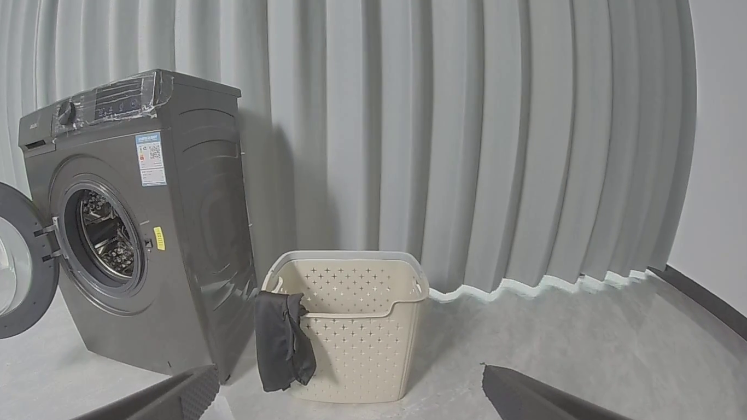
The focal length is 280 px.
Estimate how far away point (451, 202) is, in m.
1.075
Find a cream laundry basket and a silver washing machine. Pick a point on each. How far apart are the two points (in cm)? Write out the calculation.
Cream laundry basket: pixel (363, 301), depth: about 85.8 cm
Silver washing machine: pixel (134, 210), depth: about 57.1 cm
Gap across the image: about 61.3 cm
Depth gap = 85.8 - 57.1 = 28.7 cm
Distance = sqrt(gap across the image^2 + depth gap^2) = sqrt(61.3^2 + 28.7^2) = 67.7 cm
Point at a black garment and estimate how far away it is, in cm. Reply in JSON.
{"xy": [284, 347], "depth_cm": 58.7}
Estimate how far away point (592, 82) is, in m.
0.847
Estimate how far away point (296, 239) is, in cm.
113.5
